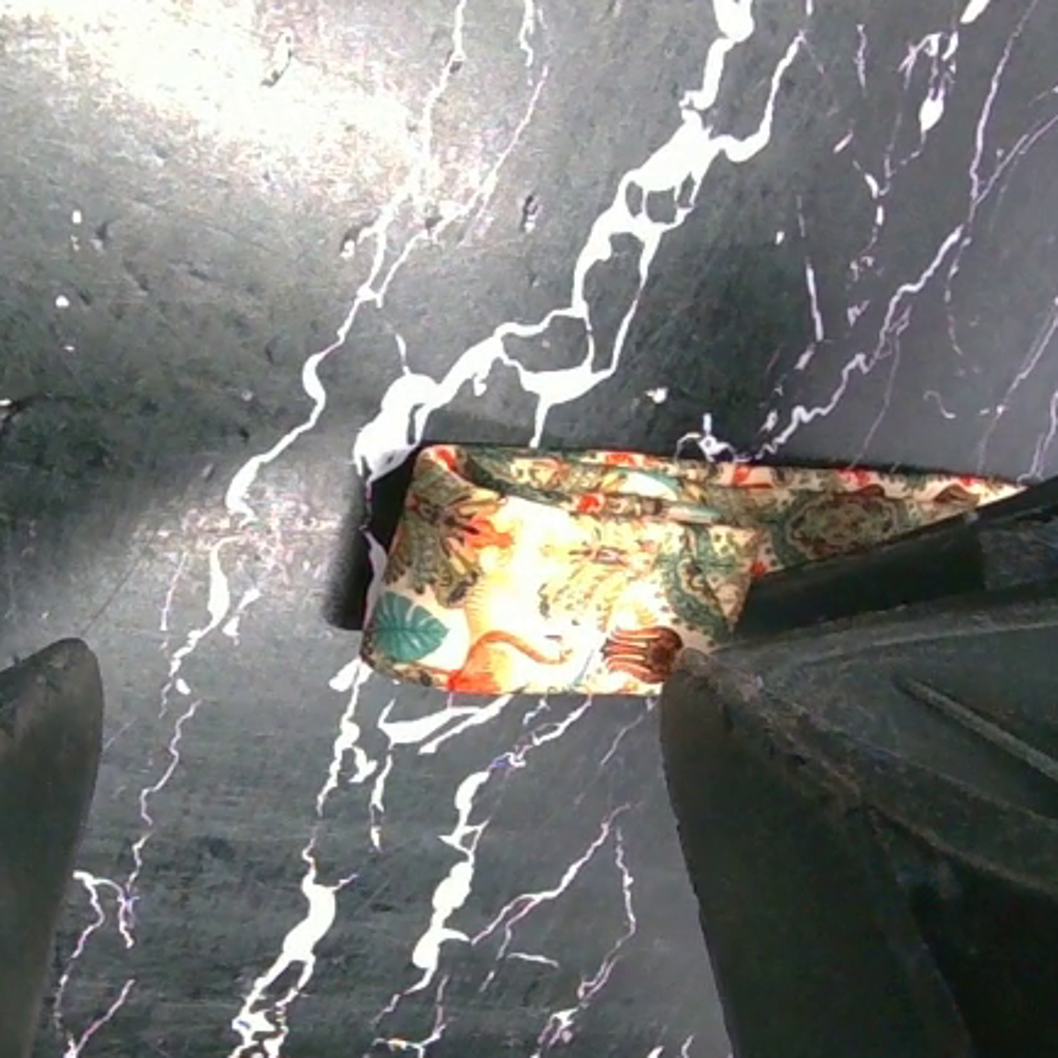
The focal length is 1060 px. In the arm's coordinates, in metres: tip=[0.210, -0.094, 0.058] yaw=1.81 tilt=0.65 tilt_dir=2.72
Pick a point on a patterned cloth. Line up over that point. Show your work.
Patterned cloth: at (575, 563)
Going straight down, the gripper lands at: (271, 555)
Error right in the picture ≈ 0.048 m
Error up in the picture ≈ 0.000 m
Picture right, in the arm's axes = (cos(yaw), sin(yaw)) = (cos(1.81), sin(1.81)) = (-0.237, 0.972)
Picture up, in the arm's axes = (-sin(yaw), cos(yaw)) = (-0.972, -0.237)
Move = error right * picture right + error up * picture up = 0.048 * (-0.237, 0.972) + 0.000 * (-0.972, -0.237) = (-0.011, 0.047) m
Target = tip + move = (0.210, -0.094) + (-0.011, 0.047) = (0.199, -0.047) m
Distance to move = sqrt((-0.011)^2 + 0.047^2) = 0.048 m
Lined up before moving (within 0.02 m)? 0.048 >= 0.02, so no
